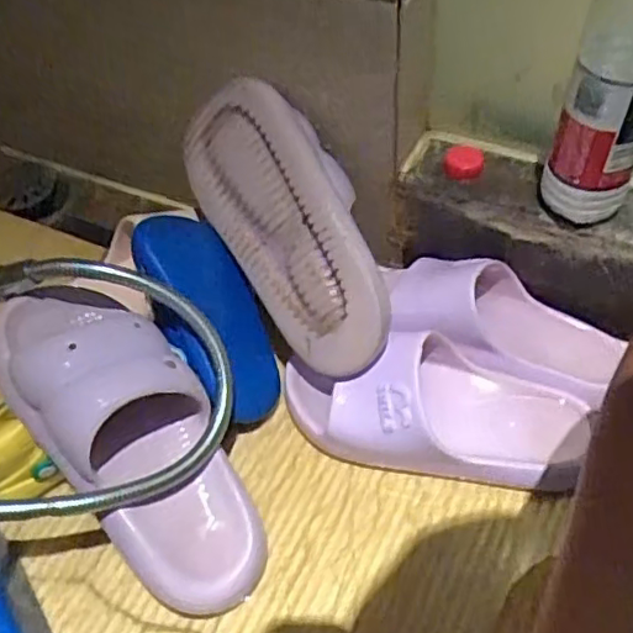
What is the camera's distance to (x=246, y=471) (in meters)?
0.551

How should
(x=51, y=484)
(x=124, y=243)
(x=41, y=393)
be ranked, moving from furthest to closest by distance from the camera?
(x=124, y=243) > (x=51, y=484) > (x=41, y=393)

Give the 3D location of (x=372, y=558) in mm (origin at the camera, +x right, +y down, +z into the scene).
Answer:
(39, 171, 495)

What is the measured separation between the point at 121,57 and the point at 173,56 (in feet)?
0.235

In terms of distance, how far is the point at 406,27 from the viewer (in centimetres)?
52.5

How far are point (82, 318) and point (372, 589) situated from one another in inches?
11.41

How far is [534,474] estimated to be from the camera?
510mm

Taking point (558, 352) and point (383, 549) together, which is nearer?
point (383, 549)

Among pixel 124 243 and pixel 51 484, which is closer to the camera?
pixel 51 484

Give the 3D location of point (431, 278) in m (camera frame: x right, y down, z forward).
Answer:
(0.097, -0.032, 0.595)

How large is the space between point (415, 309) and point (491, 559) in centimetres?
20.3

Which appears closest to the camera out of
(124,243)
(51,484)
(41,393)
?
(41,393)

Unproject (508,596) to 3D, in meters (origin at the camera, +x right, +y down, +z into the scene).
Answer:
(0.133, 0.193, 0.482)

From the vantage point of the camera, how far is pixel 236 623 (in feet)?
1.568

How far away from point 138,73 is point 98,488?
45.6 centimetres

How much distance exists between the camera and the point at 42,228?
73.3 cm

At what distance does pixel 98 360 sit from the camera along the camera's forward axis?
0.471m

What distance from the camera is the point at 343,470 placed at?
0.544m

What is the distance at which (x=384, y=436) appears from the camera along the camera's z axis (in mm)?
512

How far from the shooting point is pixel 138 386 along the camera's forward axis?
467 mm

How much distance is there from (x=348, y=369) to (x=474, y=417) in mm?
104

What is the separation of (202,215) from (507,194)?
0.835 ft
